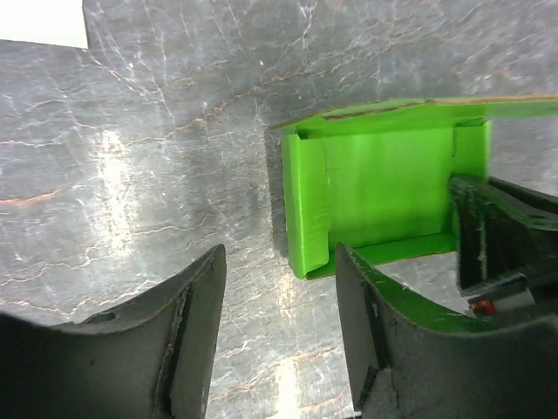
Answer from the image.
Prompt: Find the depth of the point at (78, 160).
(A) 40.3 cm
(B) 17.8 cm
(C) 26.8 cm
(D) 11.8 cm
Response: B

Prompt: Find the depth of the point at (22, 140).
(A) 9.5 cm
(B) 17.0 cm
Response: B

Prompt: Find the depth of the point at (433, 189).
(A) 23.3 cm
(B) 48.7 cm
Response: A

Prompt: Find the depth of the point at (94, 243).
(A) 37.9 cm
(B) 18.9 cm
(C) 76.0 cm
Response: B

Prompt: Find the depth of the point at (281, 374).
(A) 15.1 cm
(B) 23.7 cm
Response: B

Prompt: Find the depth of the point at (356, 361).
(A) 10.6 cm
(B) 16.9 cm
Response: A

